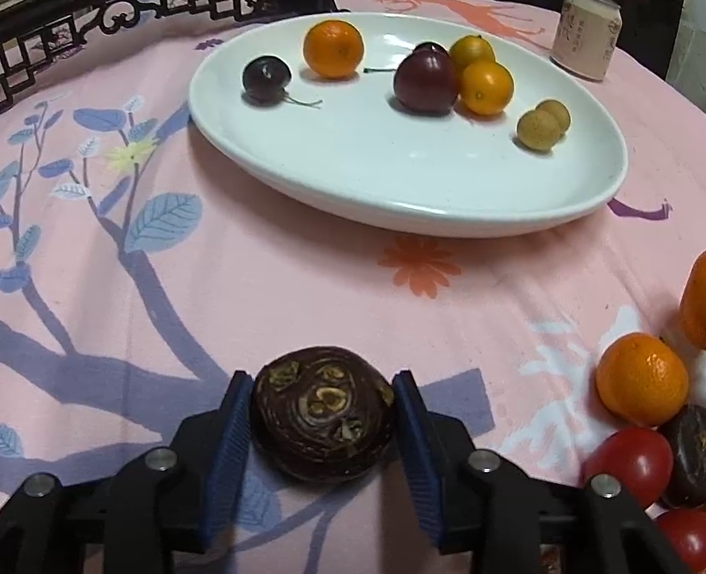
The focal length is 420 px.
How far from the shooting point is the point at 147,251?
0.522 feet

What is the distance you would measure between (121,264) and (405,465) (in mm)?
133

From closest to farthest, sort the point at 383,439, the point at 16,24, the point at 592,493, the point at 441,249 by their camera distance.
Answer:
the point at 592,493, the point at 383,439, the point at 441,249, the point at 16,24

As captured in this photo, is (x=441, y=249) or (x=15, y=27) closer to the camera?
(x=441, y=249)

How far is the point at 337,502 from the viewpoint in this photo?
0.114 meters

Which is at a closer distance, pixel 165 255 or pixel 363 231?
pixel 165 255

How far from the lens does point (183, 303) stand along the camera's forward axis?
0.483 ft

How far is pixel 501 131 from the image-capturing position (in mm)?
237

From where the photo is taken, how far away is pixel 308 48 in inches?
9.40

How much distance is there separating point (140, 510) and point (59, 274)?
0.451 feet

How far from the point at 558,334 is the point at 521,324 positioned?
0.017 metres

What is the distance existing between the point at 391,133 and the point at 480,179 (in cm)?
5.7

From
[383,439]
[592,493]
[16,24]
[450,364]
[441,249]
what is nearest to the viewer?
[592,493]

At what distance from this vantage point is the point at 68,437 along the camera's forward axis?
11.0 cm

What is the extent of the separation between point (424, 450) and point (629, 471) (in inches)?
2.91

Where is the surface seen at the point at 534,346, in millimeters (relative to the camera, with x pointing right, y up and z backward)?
(71, -23, -152)

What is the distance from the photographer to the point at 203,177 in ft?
0.624

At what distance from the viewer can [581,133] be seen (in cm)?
23.0

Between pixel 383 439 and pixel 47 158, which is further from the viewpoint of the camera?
pixel 47 158

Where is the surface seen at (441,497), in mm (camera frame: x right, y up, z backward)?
(18, -41, -73)

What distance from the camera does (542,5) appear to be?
1.679 metres

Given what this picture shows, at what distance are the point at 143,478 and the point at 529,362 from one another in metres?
0.133

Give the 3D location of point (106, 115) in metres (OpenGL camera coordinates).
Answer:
(-0.164, 0.116, -0.230)
